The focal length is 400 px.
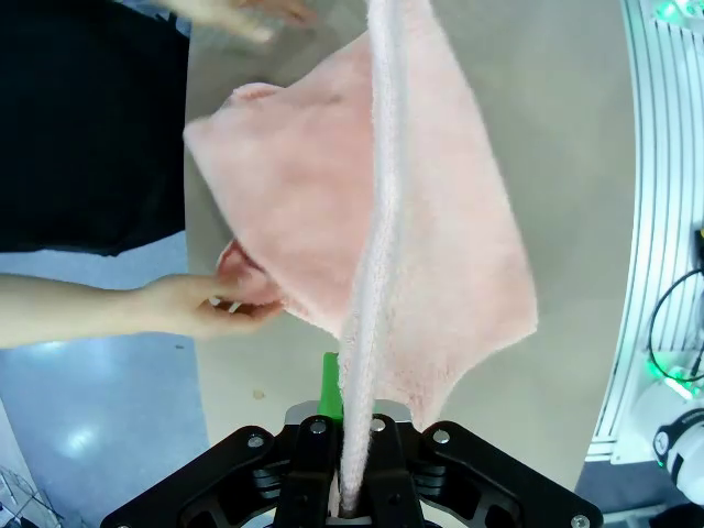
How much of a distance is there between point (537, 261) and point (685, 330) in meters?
0.417

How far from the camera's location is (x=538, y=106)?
16.22 inches

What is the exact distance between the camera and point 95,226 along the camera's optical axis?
458 millimetres

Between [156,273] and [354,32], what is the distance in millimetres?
1450

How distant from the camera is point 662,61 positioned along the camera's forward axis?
46.4cm

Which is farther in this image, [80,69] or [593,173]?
[593,173]

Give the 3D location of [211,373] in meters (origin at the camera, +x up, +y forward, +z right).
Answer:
(-0.157, 0.570, -0.212)

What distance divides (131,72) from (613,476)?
2191mm

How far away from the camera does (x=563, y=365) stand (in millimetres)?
465

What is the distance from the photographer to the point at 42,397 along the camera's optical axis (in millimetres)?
1977

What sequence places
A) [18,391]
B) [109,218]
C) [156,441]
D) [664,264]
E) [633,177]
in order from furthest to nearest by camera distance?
[18,391]
[156,441]
[664,264]
[109,218]
[633,177]

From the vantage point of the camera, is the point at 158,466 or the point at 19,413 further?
the point at 19,413

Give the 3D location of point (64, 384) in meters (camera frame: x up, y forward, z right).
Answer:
(-0.680, 1.884, -1.715)

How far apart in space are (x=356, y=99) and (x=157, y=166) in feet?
0.989

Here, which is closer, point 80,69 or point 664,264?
point 80,69

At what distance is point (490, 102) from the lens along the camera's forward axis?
42.4 centimetres

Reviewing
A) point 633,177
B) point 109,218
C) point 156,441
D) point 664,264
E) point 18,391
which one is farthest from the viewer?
point 18,391

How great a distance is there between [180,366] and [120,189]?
1377 mm

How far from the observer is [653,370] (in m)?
0.559

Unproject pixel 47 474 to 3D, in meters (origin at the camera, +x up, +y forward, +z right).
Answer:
(-1.611, 2.185, -2.396)

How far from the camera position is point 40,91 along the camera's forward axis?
0.998ft

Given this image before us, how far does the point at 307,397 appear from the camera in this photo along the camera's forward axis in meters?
0.544

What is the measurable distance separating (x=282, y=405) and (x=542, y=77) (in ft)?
1.846
